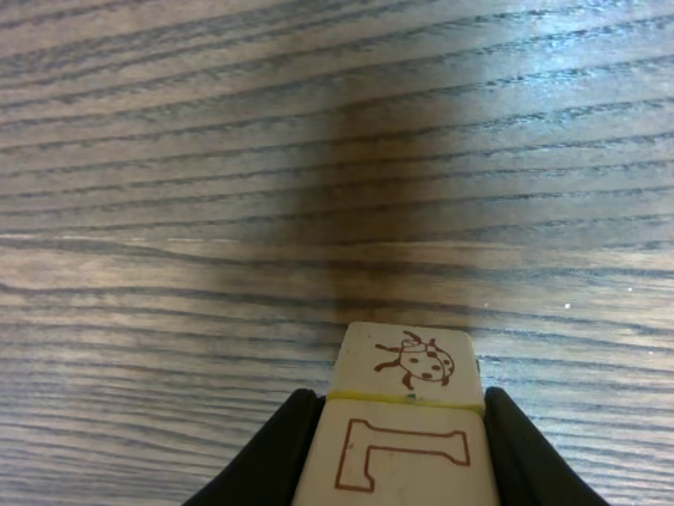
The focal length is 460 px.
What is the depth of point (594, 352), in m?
0.110
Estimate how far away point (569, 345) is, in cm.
11.0
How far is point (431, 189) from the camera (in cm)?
10.3
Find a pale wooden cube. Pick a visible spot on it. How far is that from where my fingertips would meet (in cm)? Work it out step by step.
Where the fingertips would meet: at (382, 415), depth ≈ 9.5 cm
Pale wooden cube: at (399, 454), depth ≈ 7.3 cm
Forward = object depth - fingertip depth = 7.3 - 9.5 = -2.2 cm
Right of the fingertips ≈ 0.3 cm
Down from the fingertips ≈ -0.2 cm
Total distance = √(forward² + right² + down²) = √((-2.2)² + 0.3² + (-0.2)²) = 2.2 cm
